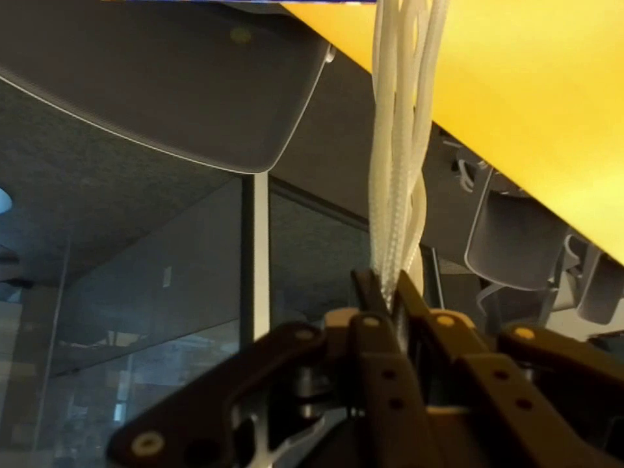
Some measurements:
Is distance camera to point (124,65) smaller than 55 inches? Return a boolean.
True
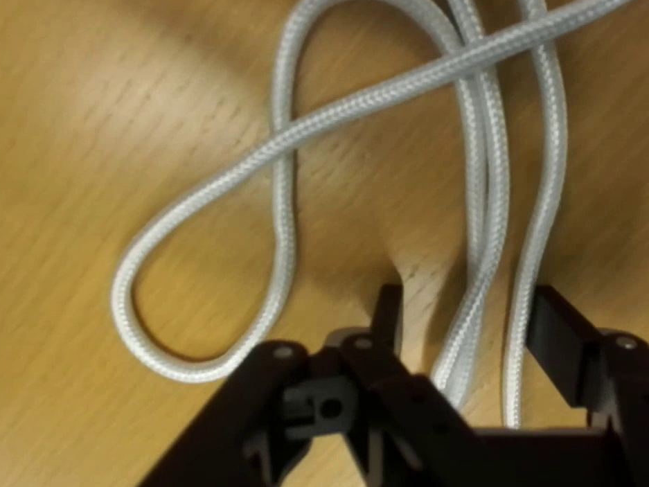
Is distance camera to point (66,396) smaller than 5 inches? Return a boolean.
False
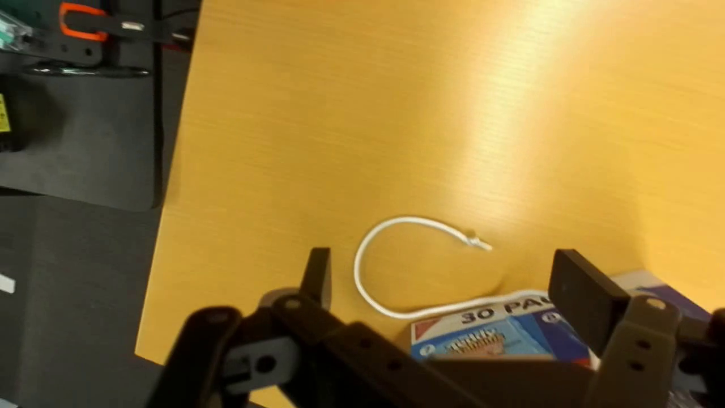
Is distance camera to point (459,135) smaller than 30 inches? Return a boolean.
True
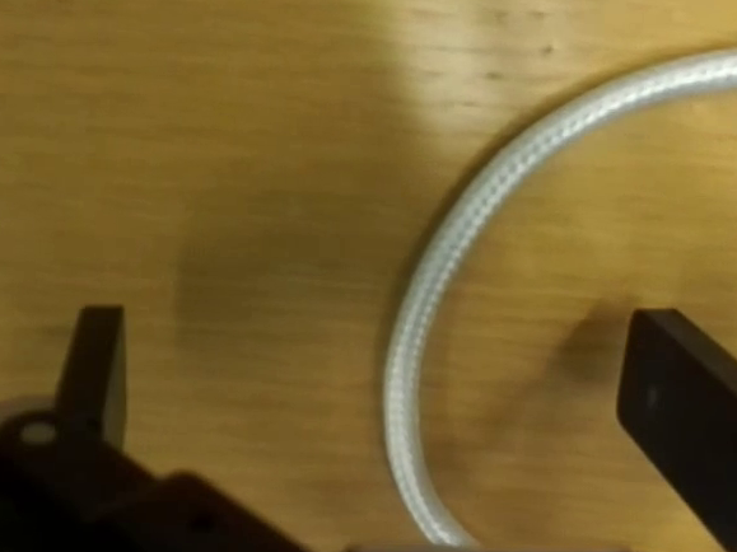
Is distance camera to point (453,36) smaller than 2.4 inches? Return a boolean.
False
